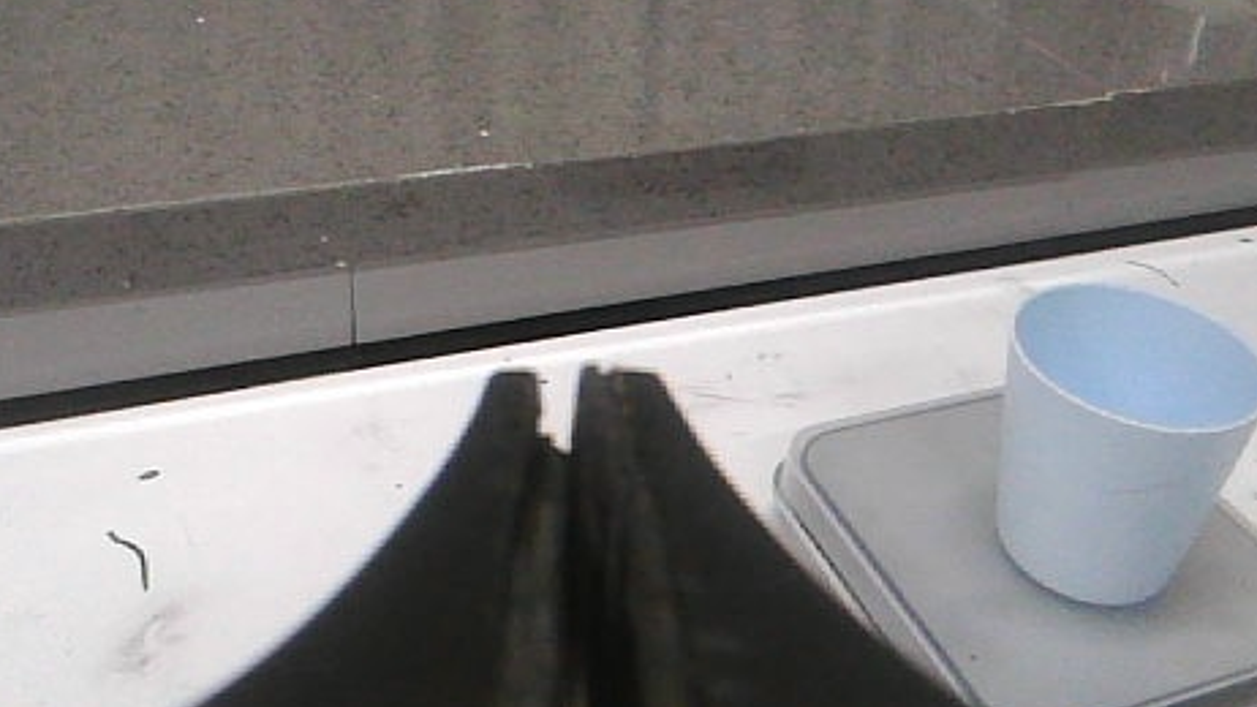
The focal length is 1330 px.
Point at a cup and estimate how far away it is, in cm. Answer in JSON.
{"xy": [1163, 392], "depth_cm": 43.2}
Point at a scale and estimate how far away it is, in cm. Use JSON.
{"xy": [1212, 700], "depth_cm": 41.1}
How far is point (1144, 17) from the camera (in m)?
0.753
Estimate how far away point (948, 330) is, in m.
0.639
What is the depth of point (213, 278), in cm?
55.1
